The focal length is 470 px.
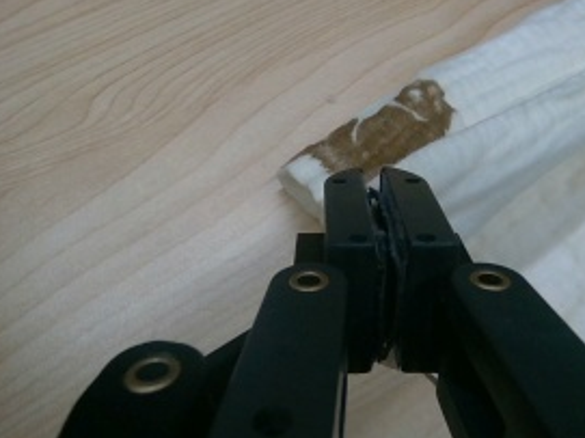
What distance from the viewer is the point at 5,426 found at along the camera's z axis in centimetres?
14.0

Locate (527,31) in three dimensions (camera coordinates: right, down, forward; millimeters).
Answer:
(99, -79, 188)

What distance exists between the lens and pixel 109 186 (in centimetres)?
17.4

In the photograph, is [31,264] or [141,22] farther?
[141,22]

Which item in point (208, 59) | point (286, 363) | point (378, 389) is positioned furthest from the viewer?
point (208, 59)

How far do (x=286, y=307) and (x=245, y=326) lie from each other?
0.272ft

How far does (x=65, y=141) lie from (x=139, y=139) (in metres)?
0.03

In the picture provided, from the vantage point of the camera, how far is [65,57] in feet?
0.67

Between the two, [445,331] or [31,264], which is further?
[31,264]

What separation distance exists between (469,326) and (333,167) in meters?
0.09

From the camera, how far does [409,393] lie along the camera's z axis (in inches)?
5.42

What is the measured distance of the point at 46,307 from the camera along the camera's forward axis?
0.15m

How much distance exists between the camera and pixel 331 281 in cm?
7.6

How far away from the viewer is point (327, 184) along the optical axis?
107mm

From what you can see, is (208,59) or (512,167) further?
(208,59)

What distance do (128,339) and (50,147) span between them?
0.08 meters

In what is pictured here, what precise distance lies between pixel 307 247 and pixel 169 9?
0.540 feet

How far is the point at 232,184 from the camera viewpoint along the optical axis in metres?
0.17

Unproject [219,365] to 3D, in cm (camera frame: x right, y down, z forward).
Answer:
(-1.0, 2.1, 6.7)

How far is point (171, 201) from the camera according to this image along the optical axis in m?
0.17

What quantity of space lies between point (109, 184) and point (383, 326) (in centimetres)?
12.4

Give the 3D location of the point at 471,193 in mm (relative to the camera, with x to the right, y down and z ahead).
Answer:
(60, -9, 152)

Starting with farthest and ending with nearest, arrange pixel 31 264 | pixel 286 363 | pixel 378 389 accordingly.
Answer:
pixel 31 264 > pixel 378 389 > pixel 286 363
